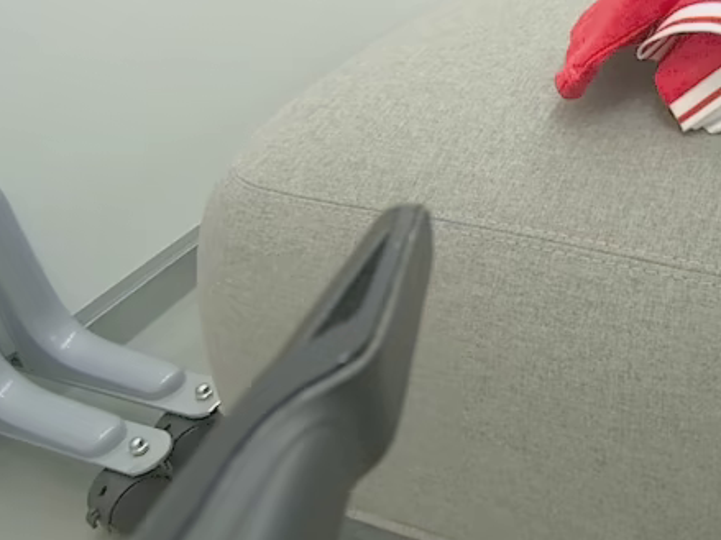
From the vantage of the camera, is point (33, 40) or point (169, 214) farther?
point (169, 214)

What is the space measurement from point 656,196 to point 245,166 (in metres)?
0.244

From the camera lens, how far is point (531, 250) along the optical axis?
0.379 metres

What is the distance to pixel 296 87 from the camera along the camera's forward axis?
1047 millimetres

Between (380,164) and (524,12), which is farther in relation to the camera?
(524,12)

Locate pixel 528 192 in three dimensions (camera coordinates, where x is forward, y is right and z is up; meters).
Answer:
(0.394, 0.083, 0.038)

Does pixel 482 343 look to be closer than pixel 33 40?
Yes

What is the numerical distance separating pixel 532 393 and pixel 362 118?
190 mm

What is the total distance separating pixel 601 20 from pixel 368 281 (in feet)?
1.121

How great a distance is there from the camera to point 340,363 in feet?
0.273

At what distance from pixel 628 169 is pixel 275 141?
217 millimetres

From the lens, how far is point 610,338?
0.357 metres

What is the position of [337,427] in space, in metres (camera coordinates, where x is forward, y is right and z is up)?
(0.082, -0.002, -0.015)

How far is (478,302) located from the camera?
39.3cm

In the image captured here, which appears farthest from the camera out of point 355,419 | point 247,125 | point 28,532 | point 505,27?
point 247,125

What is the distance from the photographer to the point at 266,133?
1.685 ft

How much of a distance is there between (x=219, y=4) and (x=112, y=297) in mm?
329

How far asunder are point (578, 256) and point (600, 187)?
39 millimetres

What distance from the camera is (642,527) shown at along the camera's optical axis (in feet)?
1.292

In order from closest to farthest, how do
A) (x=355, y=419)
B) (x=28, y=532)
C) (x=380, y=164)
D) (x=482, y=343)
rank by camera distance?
(x=355, y=419) < (x=482, y=343) < (x=380, y=164) < (x=28, y=532)

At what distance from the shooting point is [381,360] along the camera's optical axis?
8.8 cm

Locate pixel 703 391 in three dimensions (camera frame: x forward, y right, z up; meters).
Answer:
(0.337, 0.150, -0.055)

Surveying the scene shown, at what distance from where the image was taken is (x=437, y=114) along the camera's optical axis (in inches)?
17.94
